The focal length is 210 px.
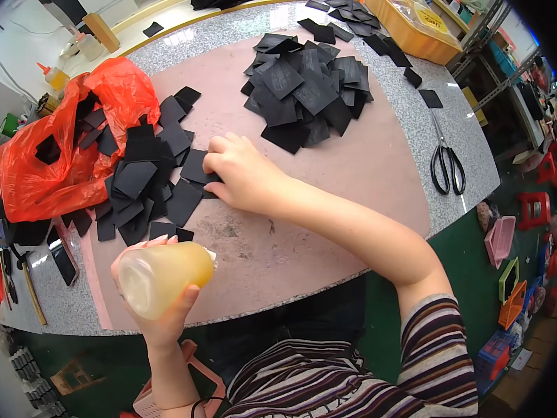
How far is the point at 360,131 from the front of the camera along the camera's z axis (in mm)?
347

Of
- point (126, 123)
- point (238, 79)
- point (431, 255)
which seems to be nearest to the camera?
point (431, 255)

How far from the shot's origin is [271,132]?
0.34 meters

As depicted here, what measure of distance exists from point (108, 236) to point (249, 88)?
38.0cm

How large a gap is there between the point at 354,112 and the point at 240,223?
282mm

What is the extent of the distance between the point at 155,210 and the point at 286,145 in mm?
241

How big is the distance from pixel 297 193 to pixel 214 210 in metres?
0.14

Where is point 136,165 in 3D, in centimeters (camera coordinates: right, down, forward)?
(-23.0, -7.3, 28.6)

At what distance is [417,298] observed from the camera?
0.699 feet

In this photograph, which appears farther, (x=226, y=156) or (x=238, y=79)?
(x=238, y=79)

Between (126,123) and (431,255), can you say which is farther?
(126,123)

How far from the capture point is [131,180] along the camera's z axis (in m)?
0.28

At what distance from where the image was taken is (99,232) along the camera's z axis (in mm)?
300

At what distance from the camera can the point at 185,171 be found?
0.32 m

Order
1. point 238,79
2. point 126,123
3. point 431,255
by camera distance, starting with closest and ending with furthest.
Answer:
point 431,255, point 126,123, point 238,79

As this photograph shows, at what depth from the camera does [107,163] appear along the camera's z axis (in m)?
0.29

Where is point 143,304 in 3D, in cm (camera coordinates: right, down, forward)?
(-11.2, 8.1, 14.0)

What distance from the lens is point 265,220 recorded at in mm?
324

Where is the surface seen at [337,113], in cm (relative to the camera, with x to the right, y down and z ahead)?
(10.3, -16.0, 32.5)

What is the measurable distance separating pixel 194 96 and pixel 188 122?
5.9 centimetres

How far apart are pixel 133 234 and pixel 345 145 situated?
0.39 metres

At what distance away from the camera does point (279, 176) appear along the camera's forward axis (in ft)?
0.85
